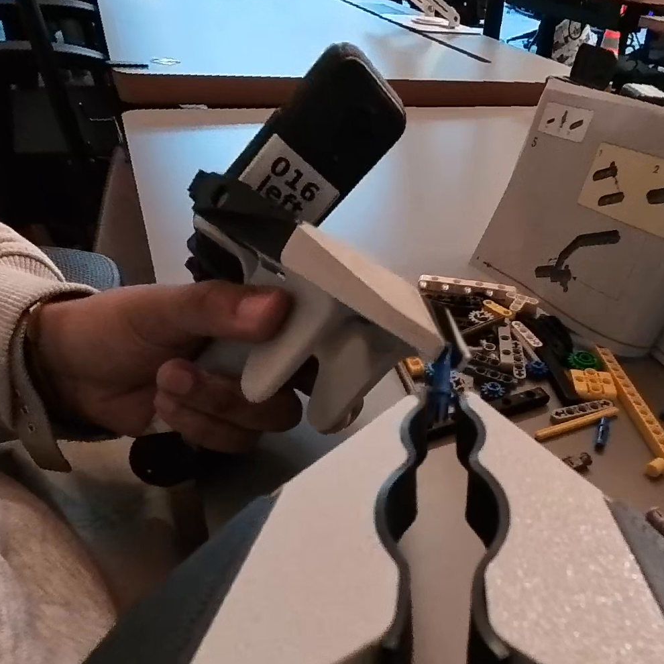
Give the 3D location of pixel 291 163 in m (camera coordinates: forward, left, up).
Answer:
(0.276, 0.013, 0.072)

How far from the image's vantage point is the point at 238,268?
251 mm

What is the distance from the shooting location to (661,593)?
0.063 m

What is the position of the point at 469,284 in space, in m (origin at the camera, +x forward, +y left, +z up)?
(0.388, -0.102, 0.032)

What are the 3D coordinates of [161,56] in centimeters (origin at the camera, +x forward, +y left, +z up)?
(87.3, 20.4, 34.6)

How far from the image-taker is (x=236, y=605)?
0.073m

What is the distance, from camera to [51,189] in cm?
104.2

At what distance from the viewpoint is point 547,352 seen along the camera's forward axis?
0.315 m

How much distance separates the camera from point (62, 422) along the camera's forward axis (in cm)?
25.7

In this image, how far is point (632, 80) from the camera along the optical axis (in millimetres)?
1273

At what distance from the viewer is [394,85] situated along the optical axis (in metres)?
0.850

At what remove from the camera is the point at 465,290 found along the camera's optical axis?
0.389 meters
